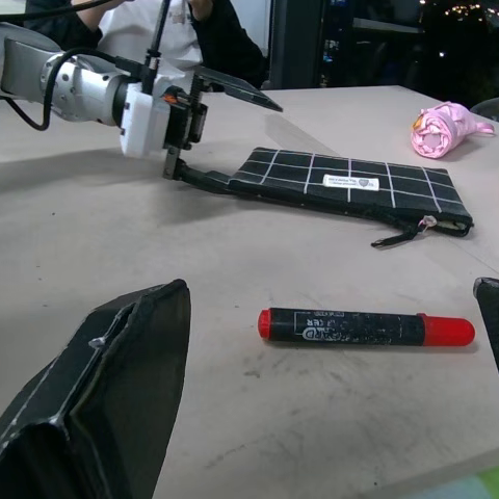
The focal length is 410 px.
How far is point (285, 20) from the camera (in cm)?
123.0
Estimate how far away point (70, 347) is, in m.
0.064
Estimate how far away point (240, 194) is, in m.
0.373
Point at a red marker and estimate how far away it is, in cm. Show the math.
Location: (280, 324)
Edges: (258, 324), (474, 331)
Apparent size = √((474 − 258)² + (331 − 324)²) = 216 px
Real size ≈ 12.5 cm
Depth = focal length × real size ÷ apparent size = 410 × 12.5 ÷ 216 = 23.7 cm
